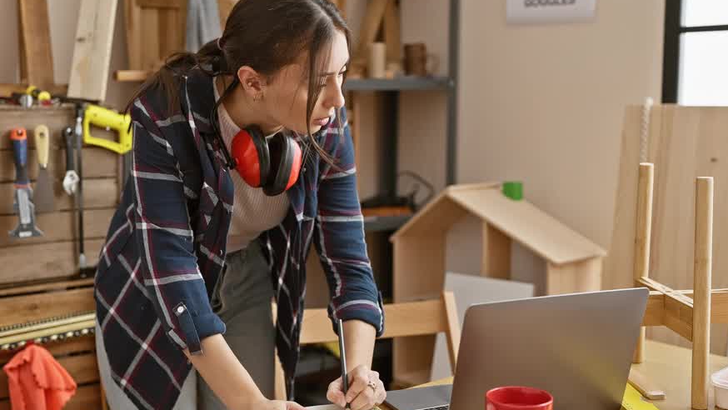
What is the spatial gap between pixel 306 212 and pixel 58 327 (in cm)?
120

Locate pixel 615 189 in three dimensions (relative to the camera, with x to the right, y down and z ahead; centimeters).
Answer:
(79, -5, 302)

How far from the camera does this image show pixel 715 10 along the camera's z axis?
2.85 meters

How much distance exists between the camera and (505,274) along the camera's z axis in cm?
316

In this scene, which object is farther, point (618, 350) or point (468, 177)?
point (468, 177)

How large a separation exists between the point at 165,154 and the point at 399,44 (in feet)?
7.83

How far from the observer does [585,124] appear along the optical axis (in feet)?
10.2

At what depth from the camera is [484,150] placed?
136 inches

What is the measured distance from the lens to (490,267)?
3.11m

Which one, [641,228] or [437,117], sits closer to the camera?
[641,228]

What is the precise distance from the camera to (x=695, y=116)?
2445mm

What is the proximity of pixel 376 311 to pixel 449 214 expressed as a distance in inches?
67.7

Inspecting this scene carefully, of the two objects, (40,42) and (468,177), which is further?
(468,177)

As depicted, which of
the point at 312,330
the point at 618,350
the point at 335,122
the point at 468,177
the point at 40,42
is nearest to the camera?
the point at 618,350

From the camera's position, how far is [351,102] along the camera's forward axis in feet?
12.0

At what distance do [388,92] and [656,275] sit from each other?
155cm

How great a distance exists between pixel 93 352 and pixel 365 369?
1442mm

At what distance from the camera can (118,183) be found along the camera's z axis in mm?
2695

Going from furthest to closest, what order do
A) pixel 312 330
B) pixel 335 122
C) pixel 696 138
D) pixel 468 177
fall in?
pixel 468 177 → pixel 696 138 → pixel 312 330 → pixel 335 122

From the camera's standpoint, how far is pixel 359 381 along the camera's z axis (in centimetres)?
141

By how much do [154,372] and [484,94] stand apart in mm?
2130

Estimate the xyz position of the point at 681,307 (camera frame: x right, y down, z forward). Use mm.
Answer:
(510, 164, 1550)

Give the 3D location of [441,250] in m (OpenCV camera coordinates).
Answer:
(0.28, 0.16, 3.45)
